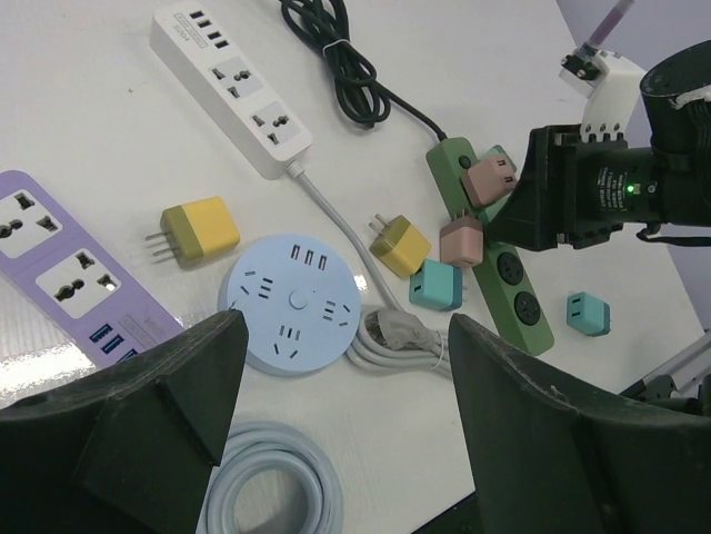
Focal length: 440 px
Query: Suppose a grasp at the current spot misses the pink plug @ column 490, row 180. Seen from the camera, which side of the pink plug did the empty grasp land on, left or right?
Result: left
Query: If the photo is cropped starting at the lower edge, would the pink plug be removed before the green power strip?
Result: no
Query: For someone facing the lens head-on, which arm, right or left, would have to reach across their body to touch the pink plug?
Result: right
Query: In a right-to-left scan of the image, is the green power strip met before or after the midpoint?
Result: before
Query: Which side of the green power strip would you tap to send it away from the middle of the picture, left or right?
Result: left
